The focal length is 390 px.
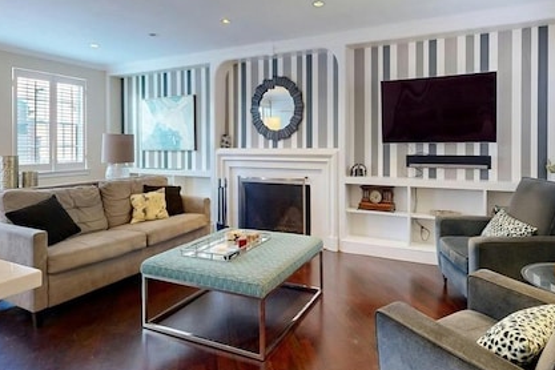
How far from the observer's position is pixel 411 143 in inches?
170

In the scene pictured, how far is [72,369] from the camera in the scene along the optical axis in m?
2.27

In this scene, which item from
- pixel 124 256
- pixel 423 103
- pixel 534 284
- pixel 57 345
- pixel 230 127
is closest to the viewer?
pixel 534 284

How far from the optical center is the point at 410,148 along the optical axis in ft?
14.3

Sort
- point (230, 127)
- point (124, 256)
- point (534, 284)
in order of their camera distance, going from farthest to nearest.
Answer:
1. point (230, 127)
2. point (124, 256)
3. point (534, 284)

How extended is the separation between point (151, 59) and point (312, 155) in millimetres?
3029

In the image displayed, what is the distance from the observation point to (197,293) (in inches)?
131

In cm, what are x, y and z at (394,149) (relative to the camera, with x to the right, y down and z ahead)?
(135, -42, 446)

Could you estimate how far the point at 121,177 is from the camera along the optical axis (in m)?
4.70

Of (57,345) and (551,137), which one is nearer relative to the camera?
(57,345)

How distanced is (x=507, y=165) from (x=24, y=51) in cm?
621

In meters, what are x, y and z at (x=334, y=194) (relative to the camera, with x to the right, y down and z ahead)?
(0.68, 0.11, 4.65)

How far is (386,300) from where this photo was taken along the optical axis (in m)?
3.19

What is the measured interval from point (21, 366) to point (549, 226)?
346 cm

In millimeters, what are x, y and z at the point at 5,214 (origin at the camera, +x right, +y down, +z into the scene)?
(-2099, 224, 3067)

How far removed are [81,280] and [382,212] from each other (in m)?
3.02

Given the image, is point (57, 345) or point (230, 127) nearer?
point (57, 345)

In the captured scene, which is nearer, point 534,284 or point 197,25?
point 534,284

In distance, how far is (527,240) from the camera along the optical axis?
8.51ft

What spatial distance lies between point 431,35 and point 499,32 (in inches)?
26.0

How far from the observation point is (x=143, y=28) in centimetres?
431

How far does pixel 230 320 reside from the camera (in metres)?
2.86

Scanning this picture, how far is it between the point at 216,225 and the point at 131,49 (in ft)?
8.86
